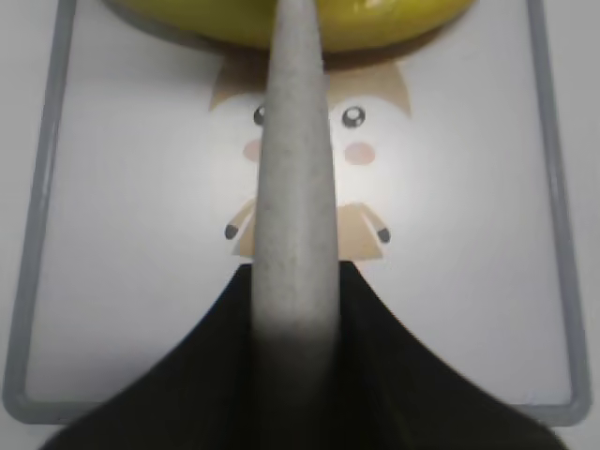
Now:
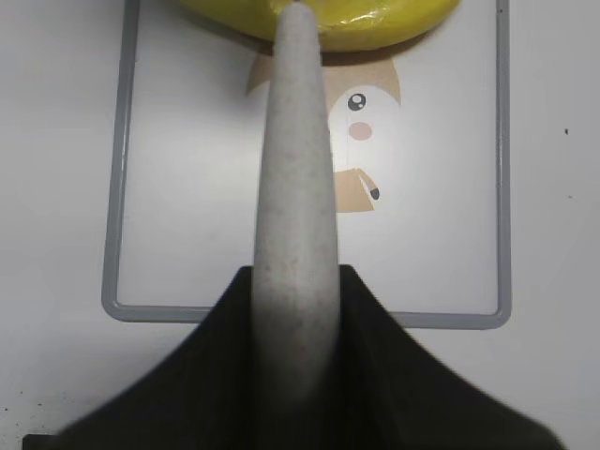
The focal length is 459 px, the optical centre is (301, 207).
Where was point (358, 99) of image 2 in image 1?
[355, 114]
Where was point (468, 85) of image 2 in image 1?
[498, 91]
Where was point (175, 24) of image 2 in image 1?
[120, 30]
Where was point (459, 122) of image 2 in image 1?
[490, 138]
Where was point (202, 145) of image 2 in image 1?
[150, 179]
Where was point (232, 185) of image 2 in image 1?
[191, 229]
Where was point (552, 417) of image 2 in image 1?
out of view
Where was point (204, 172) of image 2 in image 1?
[153, 214]
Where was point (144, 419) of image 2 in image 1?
on the gripper
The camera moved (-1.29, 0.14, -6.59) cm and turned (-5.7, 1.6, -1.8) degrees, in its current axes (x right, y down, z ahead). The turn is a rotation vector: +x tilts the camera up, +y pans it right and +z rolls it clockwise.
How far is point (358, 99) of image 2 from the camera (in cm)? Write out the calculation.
In image 1: (355, 114)
Lens distortion: small
Without the rotation = (355, 114) rotated by (5.7, -1.6, 1.8) degrees = (347, 67)
Disparity in y = 67 - 99 = -32 px
Pixels from centre = 67 - 207 = -140 px
Depth = (focal length * move down - pixels from centre * move ahead) / disparity = (459 * 0.14 - (-140) * (-6.59)) / (-32) = (64.26 - 922.6) / (-32) = -858.34 / (-32) = 26.8 cm
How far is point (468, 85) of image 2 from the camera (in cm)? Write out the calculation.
In image 1: (498, 91)
Lens distortion: small
Without the rotation = (498, 91) rotated by (5.7, -1.6, 1.8) degrees = (493, 49)
Disparity in y = 49 - 85 = -36 px
Pixels from centre = 49 - 207 = -158 px
Depth = (focal length * move down - pixels from centre * move ahead) / disparity = (459 * 0.14 - (-158) * (-6.59)) / (-36) = (64.26 - 1041.22) / (-36) = -976.96 / (-36) = 27.1 cm
